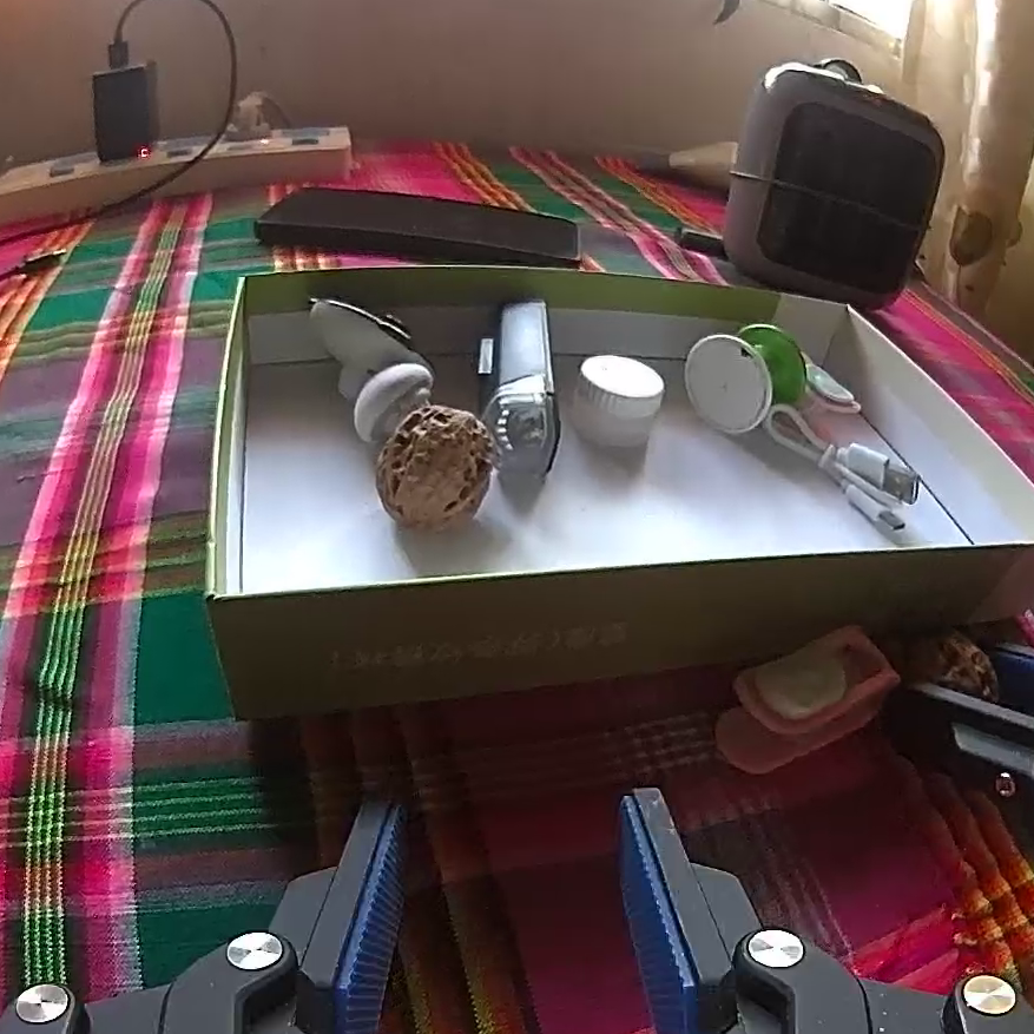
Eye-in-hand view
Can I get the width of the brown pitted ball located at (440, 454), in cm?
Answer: 2.7 cm.
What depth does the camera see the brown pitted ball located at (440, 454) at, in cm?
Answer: 16.3 cm.
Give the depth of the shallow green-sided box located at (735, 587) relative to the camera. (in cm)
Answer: 14.2 cm.
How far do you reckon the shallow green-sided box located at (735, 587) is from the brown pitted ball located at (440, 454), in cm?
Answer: 7.2 cm.
